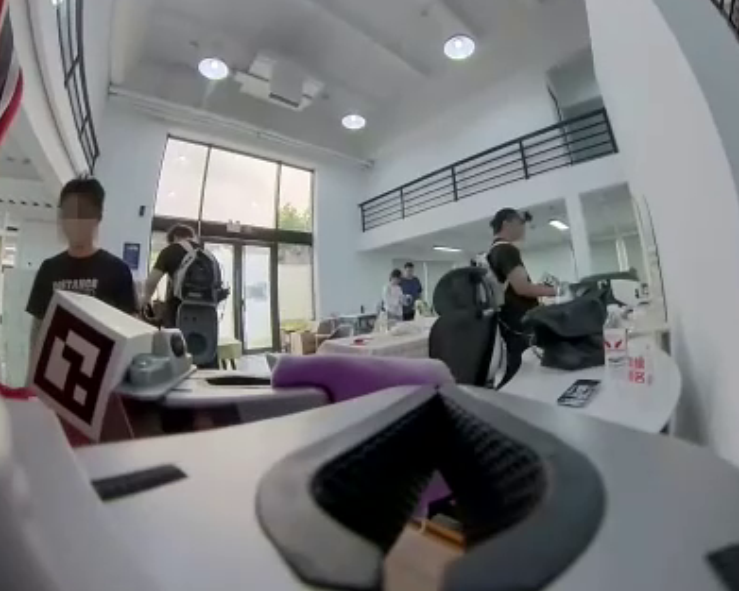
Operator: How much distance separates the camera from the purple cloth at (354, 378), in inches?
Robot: 7.0 inches.
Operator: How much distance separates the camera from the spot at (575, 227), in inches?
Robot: 116.4 inches.
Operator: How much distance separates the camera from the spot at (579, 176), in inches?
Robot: 111.8 inches.
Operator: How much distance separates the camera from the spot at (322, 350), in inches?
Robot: 88.8 inches.
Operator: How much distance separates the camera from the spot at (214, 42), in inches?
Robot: 129.8 inches.
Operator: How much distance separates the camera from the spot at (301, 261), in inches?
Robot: 224.8 inches.
